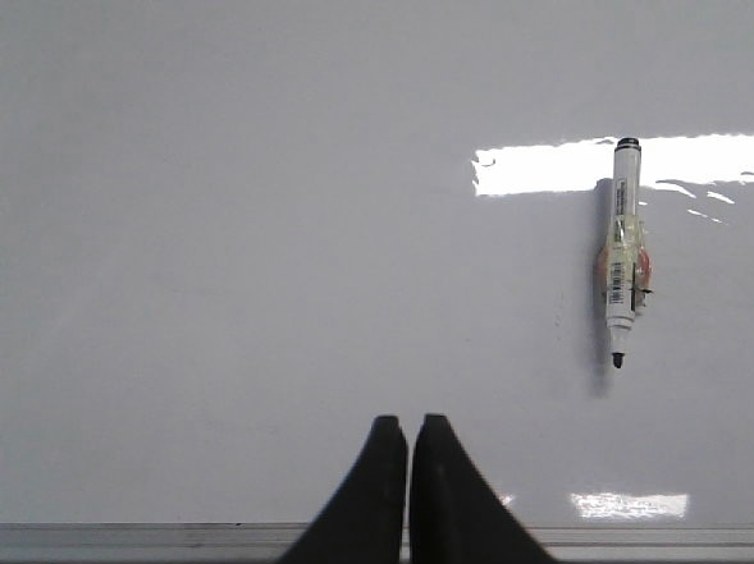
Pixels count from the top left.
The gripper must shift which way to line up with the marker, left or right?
right

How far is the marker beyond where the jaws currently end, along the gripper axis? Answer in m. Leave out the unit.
0.228

